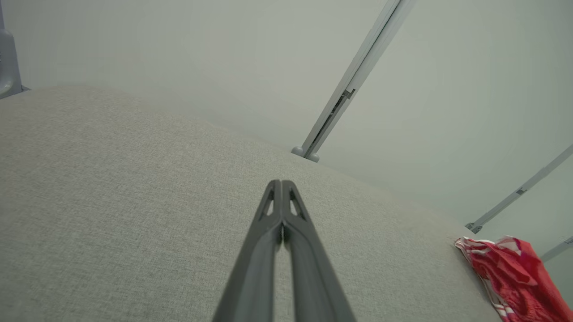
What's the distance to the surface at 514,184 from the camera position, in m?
0.965 m.
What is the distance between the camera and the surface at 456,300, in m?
0.319 m.
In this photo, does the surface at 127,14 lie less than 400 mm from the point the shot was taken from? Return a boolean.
False
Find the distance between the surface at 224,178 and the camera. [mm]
299 mm.
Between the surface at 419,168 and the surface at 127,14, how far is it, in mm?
1114 mm.
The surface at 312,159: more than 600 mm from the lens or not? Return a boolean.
True
